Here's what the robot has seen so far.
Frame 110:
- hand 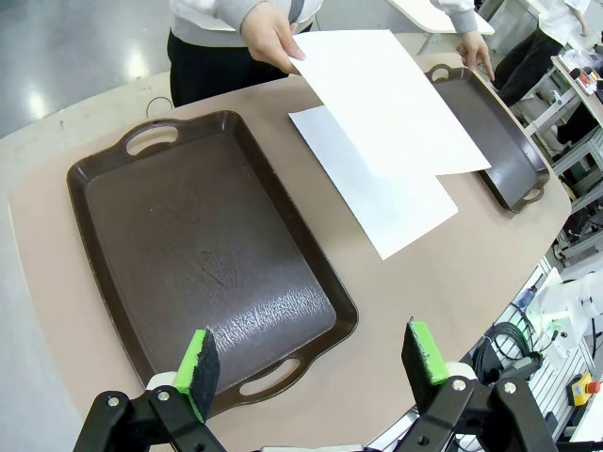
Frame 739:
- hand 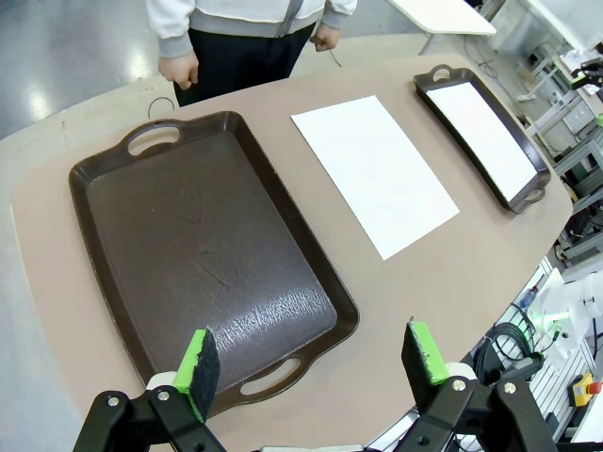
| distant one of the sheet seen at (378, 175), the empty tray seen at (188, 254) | the sheet |
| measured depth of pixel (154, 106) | 151 cm |
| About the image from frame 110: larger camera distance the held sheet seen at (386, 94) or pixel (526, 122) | pixel (526, 122) |
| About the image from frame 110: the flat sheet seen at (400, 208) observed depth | 57 cm |
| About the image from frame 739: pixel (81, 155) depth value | 45 cm |
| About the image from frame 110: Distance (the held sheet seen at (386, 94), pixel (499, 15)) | 325 cm |
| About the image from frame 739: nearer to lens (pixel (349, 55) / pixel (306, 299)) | pixel (306, 299) |
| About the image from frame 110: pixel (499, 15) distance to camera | 239 cm |
